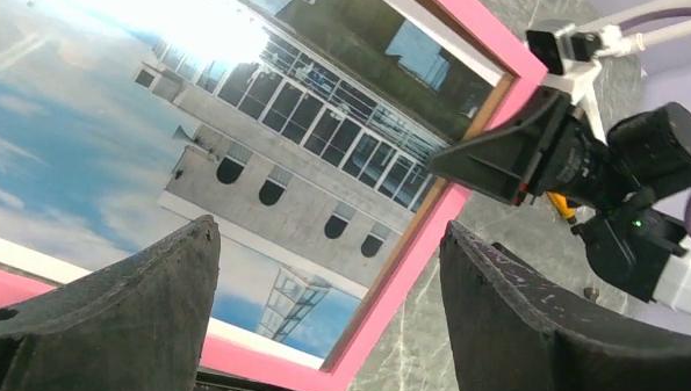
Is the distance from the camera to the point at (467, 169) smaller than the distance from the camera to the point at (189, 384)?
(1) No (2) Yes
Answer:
1
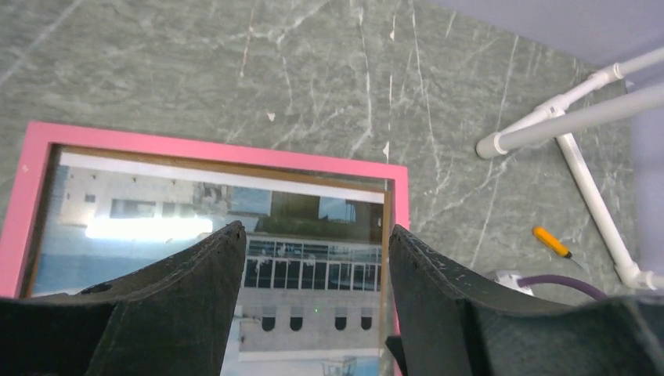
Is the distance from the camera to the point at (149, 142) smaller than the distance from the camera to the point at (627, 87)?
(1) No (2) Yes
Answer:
2
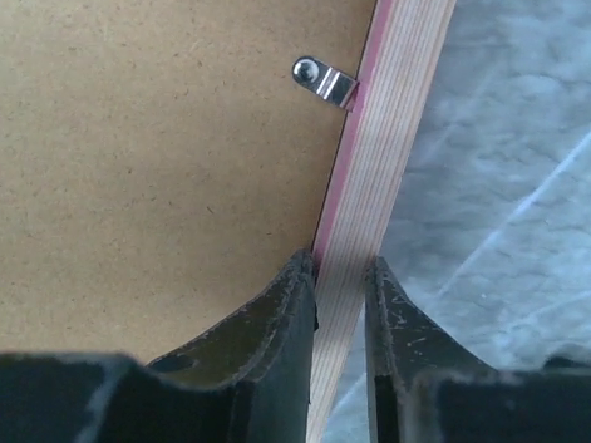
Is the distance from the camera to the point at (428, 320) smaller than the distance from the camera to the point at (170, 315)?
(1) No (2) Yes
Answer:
2
